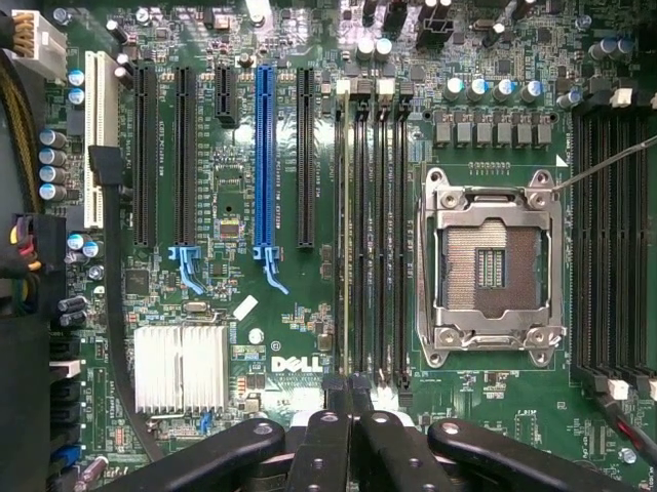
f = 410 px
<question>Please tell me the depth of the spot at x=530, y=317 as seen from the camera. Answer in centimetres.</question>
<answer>About 20.5 cm from the camera.</answer>
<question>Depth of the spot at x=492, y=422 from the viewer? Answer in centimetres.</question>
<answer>The depth is 21.1 cm.</answer>
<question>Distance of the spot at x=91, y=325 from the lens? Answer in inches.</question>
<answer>I'd estimate 8.2 in.</answer>
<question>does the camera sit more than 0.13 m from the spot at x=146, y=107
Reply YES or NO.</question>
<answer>YES</answer>
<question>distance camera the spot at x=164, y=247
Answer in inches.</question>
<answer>The spot at x=164, y=247 sits about 8.2 in away.</answer>
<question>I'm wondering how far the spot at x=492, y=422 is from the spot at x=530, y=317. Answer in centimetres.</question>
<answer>About 5.9 cm.</answer>
